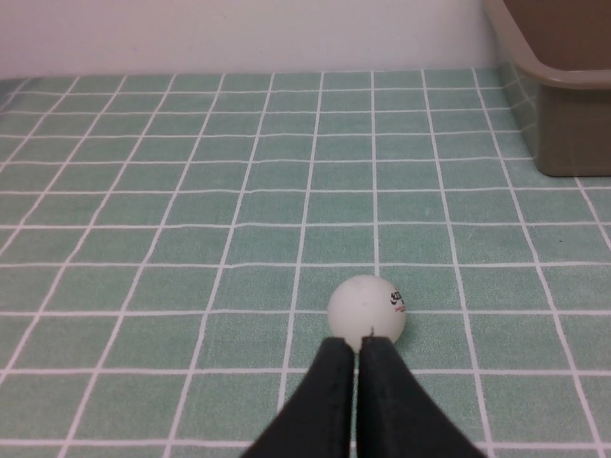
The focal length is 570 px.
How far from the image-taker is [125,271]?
342 mm

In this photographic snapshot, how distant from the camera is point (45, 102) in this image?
522 millimetres

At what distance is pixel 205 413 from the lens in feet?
0.861

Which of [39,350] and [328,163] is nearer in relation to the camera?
[39,350]

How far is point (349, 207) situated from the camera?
1.230ft

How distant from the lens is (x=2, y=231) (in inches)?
14.91

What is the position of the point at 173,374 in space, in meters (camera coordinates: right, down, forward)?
(-0.063, 0.070, 0.281)

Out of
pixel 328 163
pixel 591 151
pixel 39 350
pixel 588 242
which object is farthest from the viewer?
pixel 328 163

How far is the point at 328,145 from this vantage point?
0.438 m

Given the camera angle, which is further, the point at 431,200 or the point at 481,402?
the point at 431,200

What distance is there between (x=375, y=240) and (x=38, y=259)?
202 mm

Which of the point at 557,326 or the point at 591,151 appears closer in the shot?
the point at 557,326

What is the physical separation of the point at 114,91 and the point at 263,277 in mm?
290

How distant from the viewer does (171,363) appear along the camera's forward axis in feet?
0.939

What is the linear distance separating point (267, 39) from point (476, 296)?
0.331 metres

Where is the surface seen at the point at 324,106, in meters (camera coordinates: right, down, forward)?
(0.016, -0.104, 0.488)

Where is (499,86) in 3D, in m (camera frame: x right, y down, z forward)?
(0.169, -0.125, 0.493)

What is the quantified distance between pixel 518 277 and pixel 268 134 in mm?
229

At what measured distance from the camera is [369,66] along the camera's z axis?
1.765 ft

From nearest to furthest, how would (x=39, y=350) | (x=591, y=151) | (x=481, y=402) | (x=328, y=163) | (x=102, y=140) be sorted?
(x=481, y=402) < (x=39, y=350) < (x=591, y=151) < (x=328, y=163) < (x=102, y=140)

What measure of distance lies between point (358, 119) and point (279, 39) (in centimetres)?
12.3

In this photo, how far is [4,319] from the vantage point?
0.319 metres

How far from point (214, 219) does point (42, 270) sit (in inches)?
4.03
